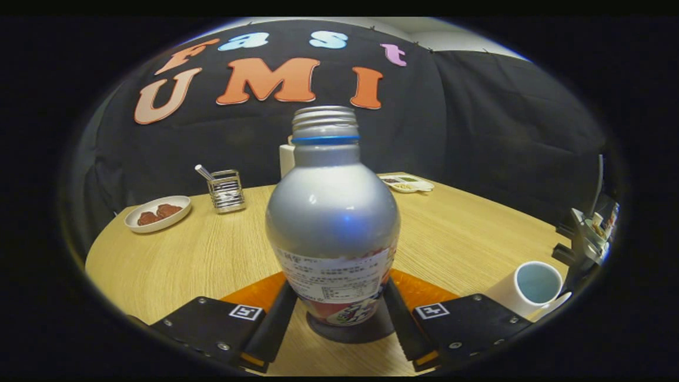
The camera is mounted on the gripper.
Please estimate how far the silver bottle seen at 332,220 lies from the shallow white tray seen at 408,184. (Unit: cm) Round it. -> ~52 cm
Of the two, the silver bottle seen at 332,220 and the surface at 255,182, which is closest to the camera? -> The silver bottle seen at 332,220
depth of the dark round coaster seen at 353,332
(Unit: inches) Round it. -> ~4 in
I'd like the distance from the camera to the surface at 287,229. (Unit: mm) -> ~77 mm
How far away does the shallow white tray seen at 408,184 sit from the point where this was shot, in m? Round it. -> ~0.55 m
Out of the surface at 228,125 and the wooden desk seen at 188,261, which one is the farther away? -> The surface at 228,125
